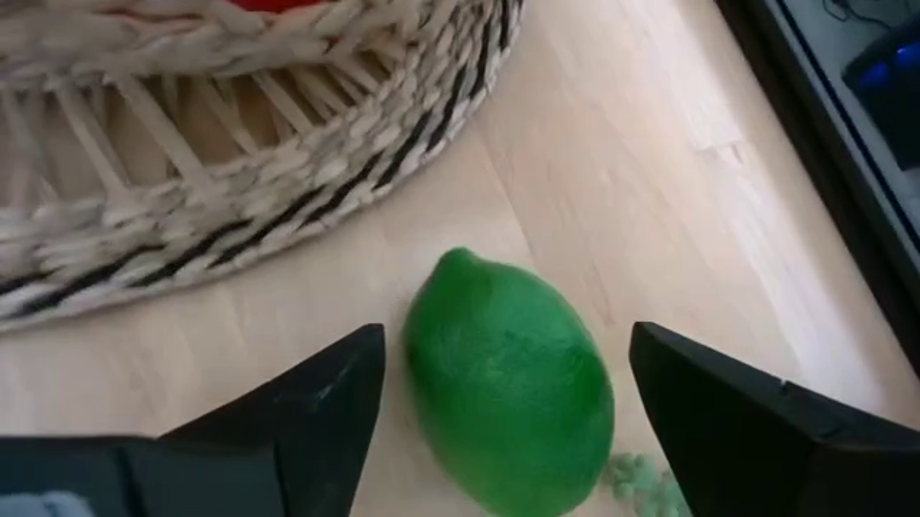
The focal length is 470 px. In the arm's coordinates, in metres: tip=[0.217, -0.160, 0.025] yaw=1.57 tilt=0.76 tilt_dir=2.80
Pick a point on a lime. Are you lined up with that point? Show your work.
Lime: at (502, 376)
Going straight down, the gripper lands at: (507, 340)
Error right in the picture: about -0.003 m
Error up in the picture: about -0.009 m
Picture right, in the arm's axes = (cos(yaw), sin(yaw)) = (cos(1.57), sin(1.57)) = (0.001, 1.000)
Picture up, in the arm's axes = (-sin(yaw), cos(yaw)) = (-1.000, 0.001)
Move = error right * picture right + error up * picture up = -0.003 * (0.001, 1.000) + (-0.009) * (-1.000, 0.001) = (0.009, -0.003) m
Target = tip + move = (0.217, -0.160) + (0.009, -0.003) = (0.226, -0.163) m
Distance to move = sqrt(0.009^2 + (-0.003)^2) = 0.009 m
Lined up (within 0.02 m)? 0.009 < 0.02, so yes
